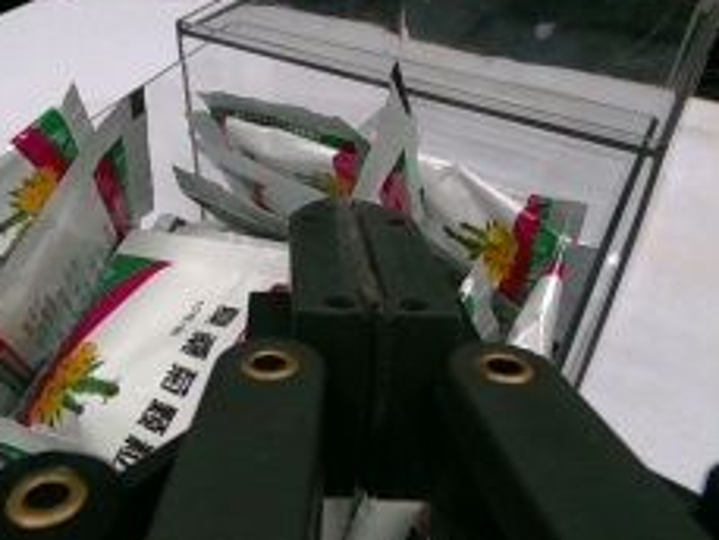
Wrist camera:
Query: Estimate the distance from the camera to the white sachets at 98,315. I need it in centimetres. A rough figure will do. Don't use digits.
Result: Seventeen centimetres
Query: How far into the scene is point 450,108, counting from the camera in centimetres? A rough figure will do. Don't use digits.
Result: Nineteen centimetres
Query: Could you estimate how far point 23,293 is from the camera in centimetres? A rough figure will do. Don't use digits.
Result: Fifteen centimetres
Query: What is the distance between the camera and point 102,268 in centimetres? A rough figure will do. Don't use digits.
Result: Nineteen centimetres
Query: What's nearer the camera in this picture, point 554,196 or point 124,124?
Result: Point 124,124
